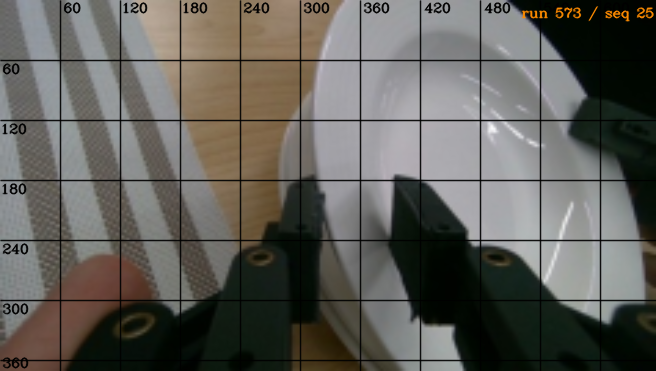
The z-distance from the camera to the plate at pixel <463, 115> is 7 inches.
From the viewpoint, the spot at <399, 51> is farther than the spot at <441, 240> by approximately 3 inches.
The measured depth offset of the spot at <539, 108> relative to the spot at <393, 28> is 2 inches.
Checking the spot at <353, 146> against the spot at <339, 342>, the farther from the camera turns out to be the spot at <339, 342>.
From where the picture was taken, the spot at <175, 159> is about 7 inches away.
